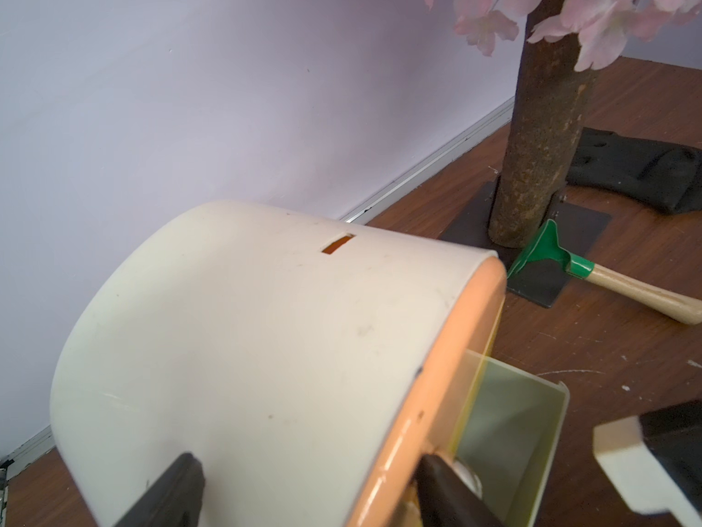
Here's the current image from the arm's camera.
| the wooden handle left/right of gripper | right |
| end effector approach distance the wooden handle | 190 millimetres |
